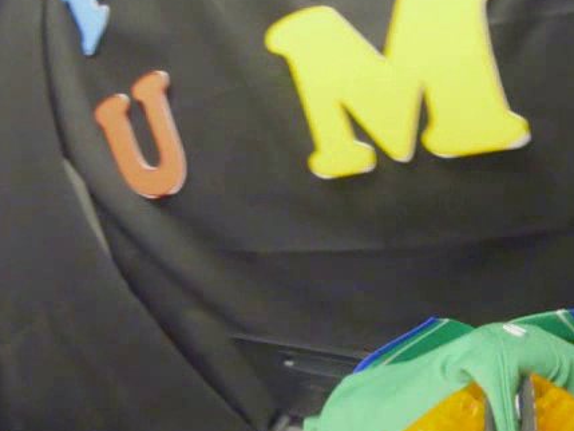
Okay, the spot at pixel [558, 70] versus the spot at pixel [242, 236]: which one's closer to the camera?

I'd say the spot at pixel [558, 70].

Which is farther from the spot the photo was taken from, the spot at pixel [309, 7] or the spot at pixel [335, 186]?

It's the spot at pixel [335, 186].

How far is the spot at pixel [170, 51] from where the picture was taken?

Somewhere near 0.833 metres.

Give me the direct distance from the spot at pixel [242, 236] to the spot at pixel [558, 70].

Close to 0.699 metres.

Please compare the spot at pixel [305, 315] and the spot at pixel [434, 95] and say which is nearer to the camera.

Closer: the spot at pixel [434, 95]

